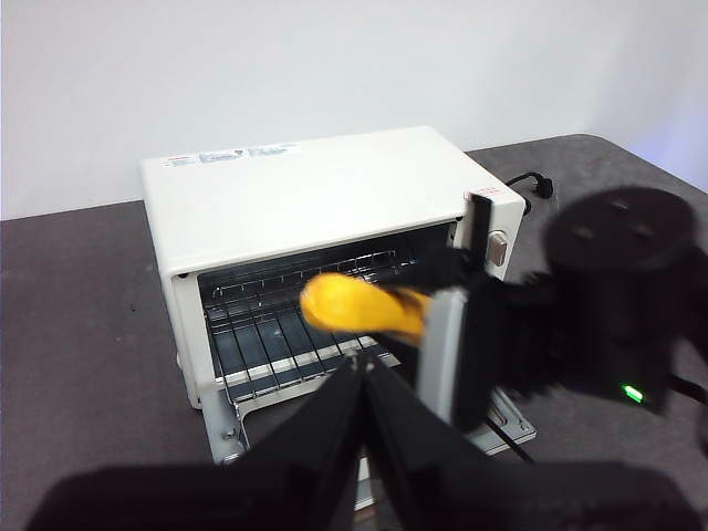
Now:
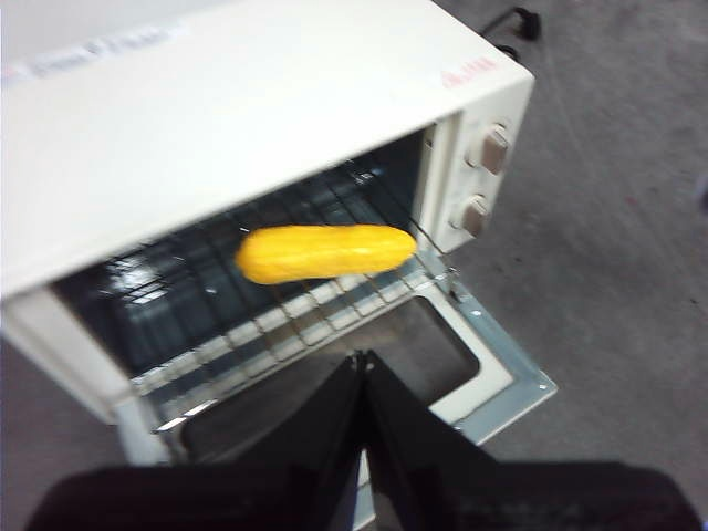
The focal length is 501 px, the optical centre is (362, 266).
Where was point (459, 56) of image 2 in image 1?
[478, 185]
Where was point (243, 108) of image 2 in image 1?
[332, 196]
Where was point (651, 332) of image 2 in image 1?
[624, 417]
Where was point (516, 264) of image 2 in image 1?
hidden
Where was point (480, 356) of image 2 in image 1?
hidden
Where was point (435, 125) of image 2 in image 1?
[455, 223]
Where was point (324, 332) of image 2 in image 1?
hidden
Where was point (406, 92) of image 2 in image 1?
[439, 199]
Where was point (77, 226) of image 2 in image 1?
[224, 244]
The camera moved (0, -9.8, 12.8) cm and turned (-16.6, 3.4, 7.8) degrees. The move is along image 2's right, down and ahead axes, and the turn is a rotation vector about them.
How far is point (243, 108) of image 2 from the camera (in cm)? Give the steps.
In image 1: (332, 196)
Lens distortion: small
Without the rotation = (332, 196) rotated by (16.6, -3.4, -7.8) degrees = (277, 44)
Parallax in y = 44 − 108 = -64 px
Pixels from centre = 44 − 266 = -222 px
Depth = (focal length × move down − pixels from centre × move ahead) / parallax = (501 × (-9.8) − (-222) × 12.8) / (-64) = (-4909.8 − (-2841.6)) / (-64) = -2068.2 / (-64) = 32.3 cm
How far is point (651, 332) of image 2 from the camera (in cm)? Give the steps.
In image 1: (624, 417)
Lens distortion: small
Without the rotation = (624, 417) rotated by (16.6, -3.4, -7.8) degrees = (587, 234)
Parallax in y = 234 − 332 = -98 px
Pixels from centre = 234 − 266 = -32 px
Depth = (focal length × move down − pixels from centre × move ahead) / parallax = (501 × (-9.8) − (-32) × 12.8) / (-98) = (-4909.8 − (-409.6)) / (-98) = -4500.2 / (-98) = 45.9 cm
